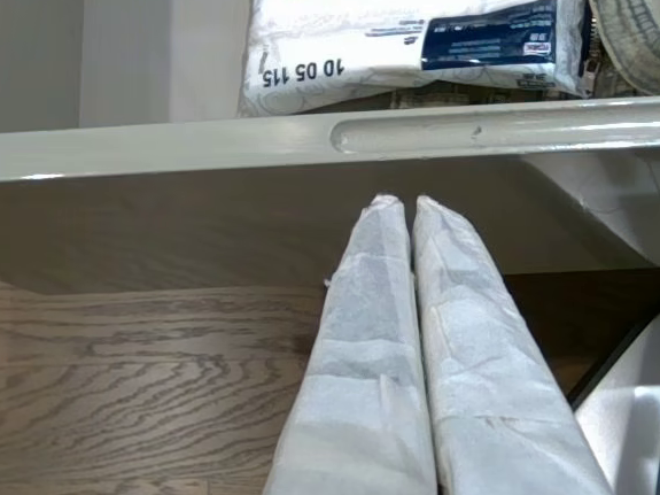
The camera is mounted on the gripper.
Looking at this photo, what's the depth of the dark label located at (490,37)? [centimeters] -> 39.6 centimeters
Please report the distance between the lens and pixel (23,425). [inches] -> 34.0 inches
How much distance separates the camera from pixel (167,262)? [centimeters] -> 40.6 centimeters
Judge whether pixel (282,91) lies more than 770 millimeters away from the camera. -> no
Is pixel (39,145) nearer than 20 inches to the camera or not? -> yes
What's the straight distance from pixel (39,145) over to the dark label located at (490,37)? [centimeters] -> 23.9 centimeters
